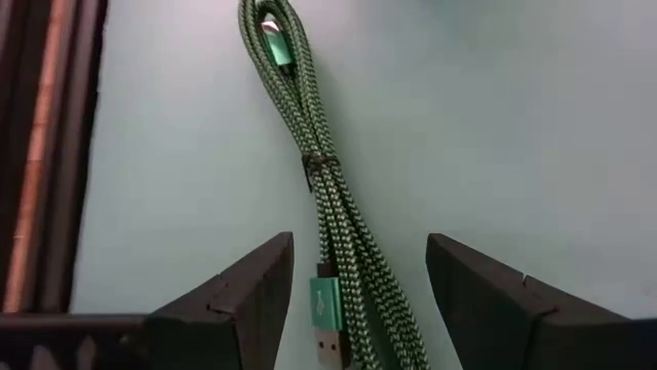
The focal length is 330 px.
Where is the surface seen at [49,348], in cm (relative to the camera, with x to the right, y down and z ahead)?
(-3.0, 1.7, 3.5)

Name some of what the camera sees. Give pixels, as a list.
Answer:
- dark green cable (327,195)

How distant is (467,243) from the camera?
0.459ft

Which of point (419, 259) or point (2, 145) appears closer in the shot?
point (419, 259)

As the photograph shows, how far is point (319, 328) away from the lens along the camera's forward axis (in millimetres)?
135

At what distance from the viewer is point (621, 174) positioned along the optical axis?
0.136 metres

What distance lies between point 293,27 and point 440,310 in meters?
0.134

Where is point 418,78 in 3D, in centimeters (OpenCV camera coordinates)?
(4.2, -5.3, 15.9)

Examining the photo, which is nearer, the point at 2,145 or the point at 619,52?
the point at 619,52

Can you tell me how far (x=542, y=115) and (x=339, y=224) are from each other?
102mm

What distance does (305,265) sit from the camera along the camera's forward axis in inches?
5.71

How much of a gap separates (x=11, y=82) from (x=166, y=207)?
0.128 metres

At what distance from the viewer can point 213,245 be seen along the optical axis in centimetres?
15.4

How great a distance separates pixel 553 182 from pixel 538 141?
0.062ft

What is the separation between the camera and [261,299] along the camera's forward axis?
0.237 feet

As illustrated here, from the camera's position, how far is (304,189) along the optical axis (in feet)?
0.501

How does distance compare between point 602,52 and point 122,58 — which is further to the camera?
point 122,58

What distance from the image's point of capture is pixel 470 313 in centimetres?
7.9
